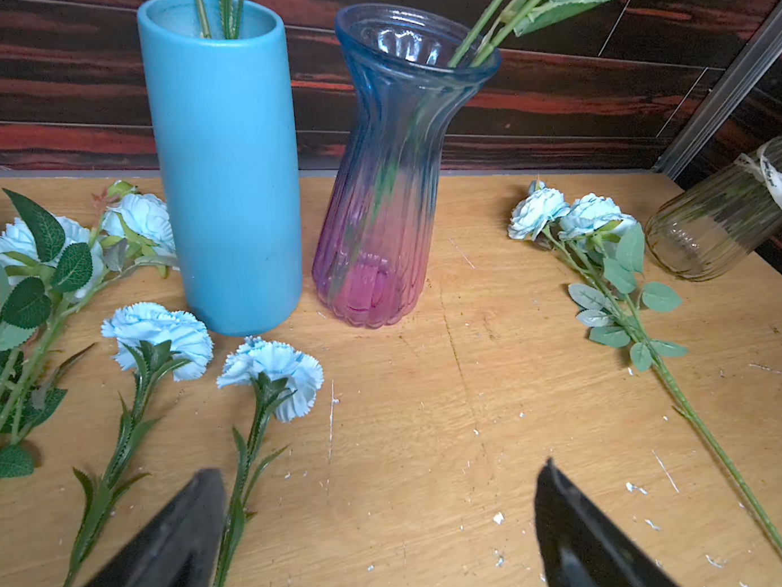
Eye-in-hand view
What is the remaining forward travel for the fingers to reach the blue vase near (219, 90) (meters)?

I'd say 0.144 meters.

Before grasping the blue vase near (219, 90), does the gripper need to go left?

Yes

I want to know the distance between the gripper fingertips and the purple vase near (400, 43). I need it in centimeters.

The fingertips are 24.6 centimeters from the purple vase near (400, 43).

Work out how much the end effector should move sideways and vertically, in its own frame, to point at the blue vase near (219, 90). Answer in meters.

To center the blue vase near (219, 90) on the tool axis, the gripper moves 0.075 meters left and 0.078 meters up.

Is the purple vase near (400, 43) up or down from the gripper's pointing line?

For pointing at the purple vase near (400, 43), the required vertical shift in the gripper's frame is up.

